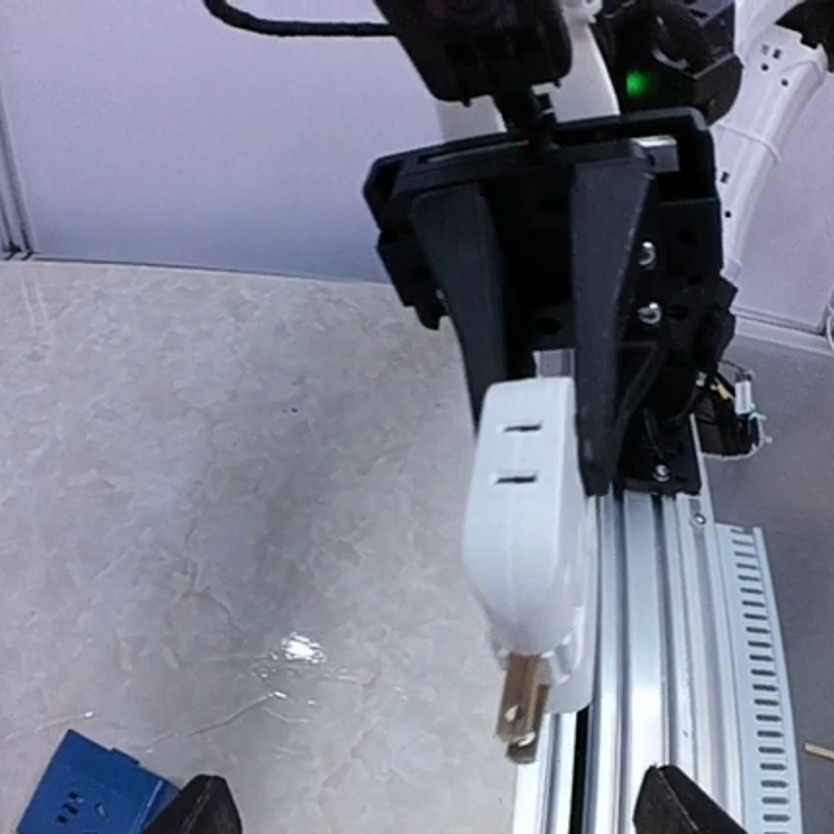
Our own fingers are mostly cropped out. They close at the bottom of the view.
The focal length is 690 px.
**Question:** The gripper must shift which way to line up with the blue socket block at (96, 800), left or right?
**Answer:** left

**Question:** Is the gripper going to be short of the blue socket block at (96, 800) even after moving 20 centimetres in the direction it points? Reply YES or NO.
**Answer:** NO.

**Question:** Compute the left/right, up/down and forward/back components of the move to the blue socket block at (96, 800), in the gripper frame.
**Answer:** Left 14.6 centimetres, down 15.5 centimetres, forward 10.1 centimetres.

